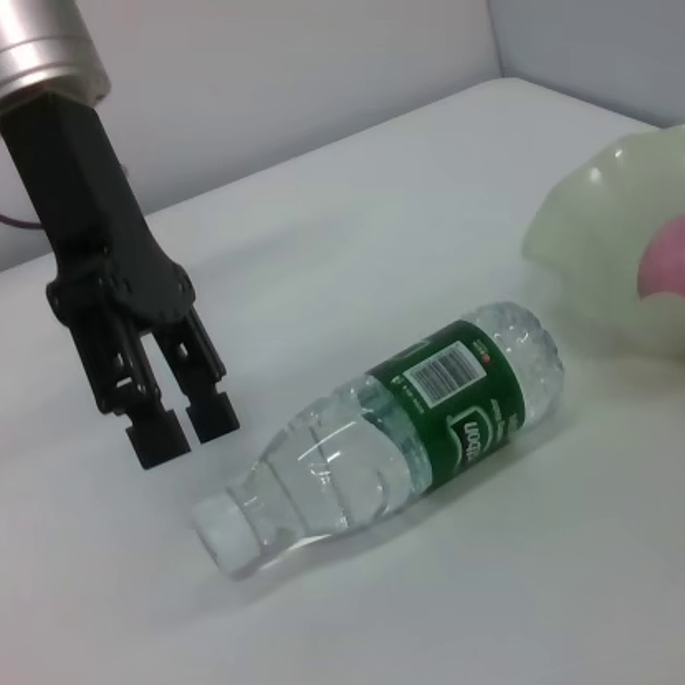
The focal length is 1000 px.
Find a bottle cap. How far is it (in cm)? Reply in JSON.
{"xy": [225, 530], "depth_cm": 41.7}
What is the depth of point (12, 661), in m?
0.438
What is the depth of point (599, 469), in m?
0.450
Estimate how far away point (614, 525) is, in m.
0.419
